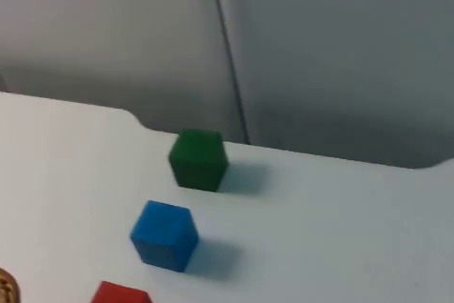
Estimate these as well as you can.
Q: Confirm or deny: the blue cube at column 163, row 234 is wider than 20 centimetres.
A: no
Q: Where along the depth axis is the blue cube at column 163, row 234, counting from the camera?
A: The camera is 585 millimetres from the blue cube at column 163, row 234.
